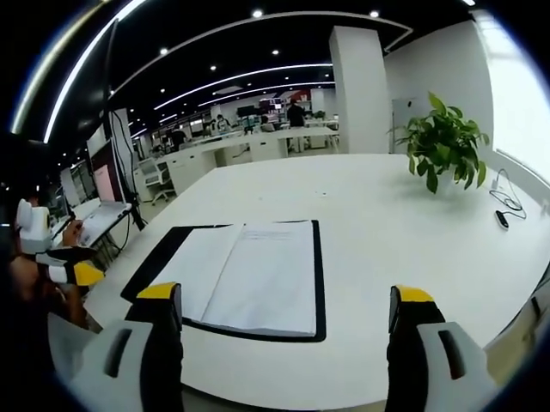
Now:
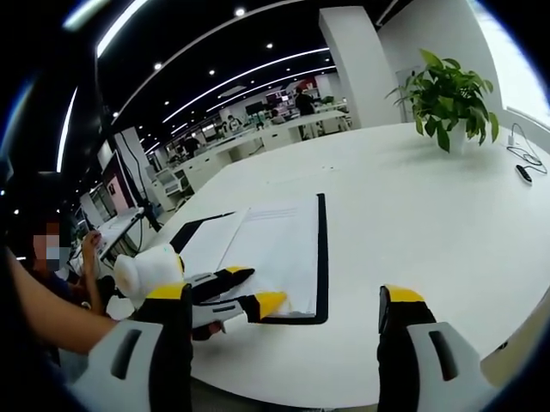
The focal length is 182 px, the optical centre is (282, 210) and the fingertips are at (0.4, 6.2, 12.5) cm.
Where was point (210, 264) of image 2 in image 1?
[206, 280]
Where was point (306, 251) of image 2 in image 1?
[303, 276]
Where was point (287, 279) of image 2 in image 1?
[286, 301]
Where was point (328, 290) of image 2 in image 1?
[325, 312]
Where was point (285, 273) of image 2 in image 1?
[284, 295]
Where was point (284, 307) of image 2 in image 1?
[284, 327]
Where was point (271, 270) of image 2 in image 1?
[269, 292]
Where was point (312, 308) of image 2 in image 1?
[311, 328]
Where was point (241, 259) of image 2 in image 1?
[238, 278]
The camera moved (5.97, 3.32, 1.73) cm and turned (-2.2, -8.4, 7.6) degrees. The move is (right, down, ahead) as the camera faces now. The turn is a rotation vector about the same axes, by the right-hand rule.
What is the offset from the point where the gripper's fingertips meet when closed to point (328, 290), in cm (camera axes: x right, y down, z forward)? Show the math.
Match in image 1: (325, 312)
Lens distortion: too large to triangulate
Depth by eye ≈ 22.3 cm
Right of the camera ≈ 6.3 cm
Down from the camera ≈ 10.9 cm
Offset = (right, down, depth) - fingertips = (6.3, 10.9, 22.3) - (0.4, 6.2, 12.5) = (5.9, 4.7, 9.8) cm
Would the fingertips close on that exact spot? no
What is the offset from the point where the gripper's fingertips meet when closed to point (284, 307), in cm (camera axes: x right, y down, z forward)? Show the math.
Match in image 1: (284, 327)
Lens distortion: too large to triangulate
Depth by eye ≈ 21.0 cm
Right of the camera ≈ 0.2 cm
Down from the camera ≈ 12.6 cm
Offset = (right, down, depth) - fingertips = (0.2, 12.6, 21.0) - (0.4, 6.2, 12.5) = (-0.2, 6.4, 8.5) cm
Would the fingertips close on that exact spot? no
